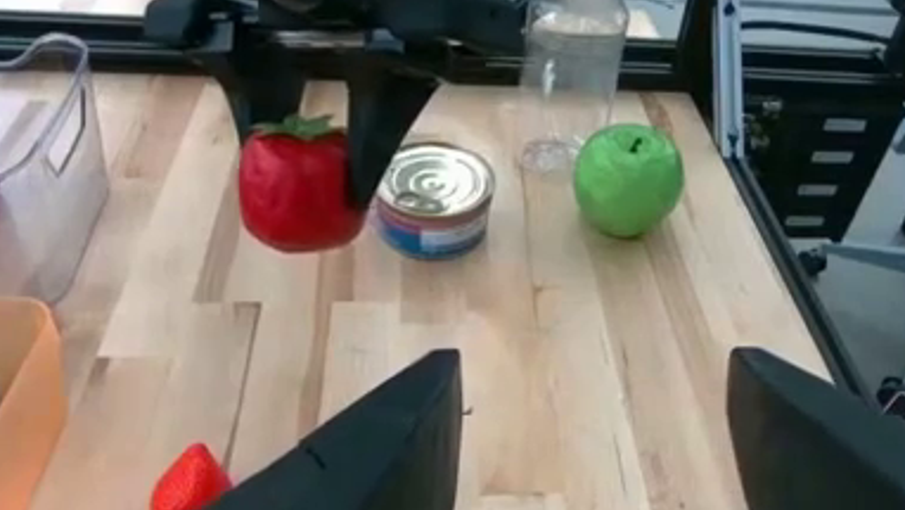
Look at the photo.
Is the tomato to your left, gripper-wise?
a. No
b. Yes
b
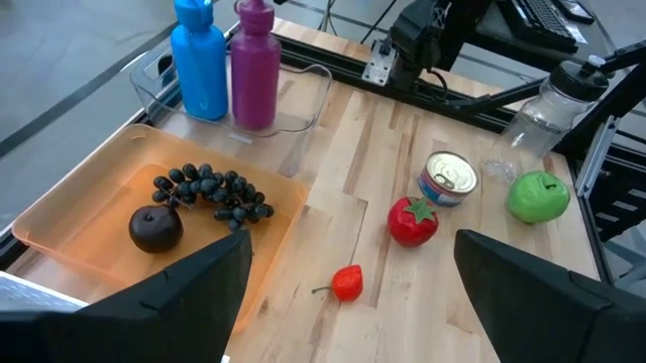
Is the plum located at (154, 227) to your left, gripper-wise?
a. Yes
b. No
a
